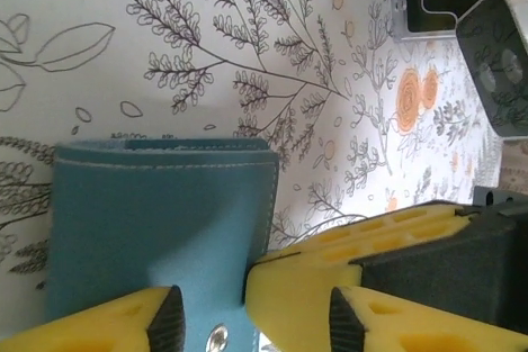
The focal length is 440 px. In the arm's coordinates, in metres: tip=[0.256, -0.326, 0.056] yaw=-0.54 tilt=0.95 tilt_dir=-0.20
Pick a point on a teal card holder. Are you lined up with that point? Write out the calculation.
Teal card holder: pixel (152, 211)
Going straight down, the gripper lands at: (184, 276)
Offset right in the image ≈ -0.009 m
Offset up in the image ≈ 0.019 m
Image right, in the arm's axes = (cos(yaw), sin(yaw)) = (cos(-0.54), sin(-0.54)) = (0.858, -0.514)
Image up, in the arm's axes = (-sin(yaw), cos(yaw)) = (0.514, 0.858)
Move = offset right × image right + offset up × image up = -0.009 × (0.858, -0.514) + 0.019 × (0.514, 0.858) = (0.002, 0.021) m
Target = tip + move = (0.256, -0.326) + (0.002, 0.021) = (0.258, -0.305) m
Distance to move = √(0.002² + 0.021²) = 0.021 m
Lined up (within 0.02 m)? 0.021 ≥ 0.02, so no
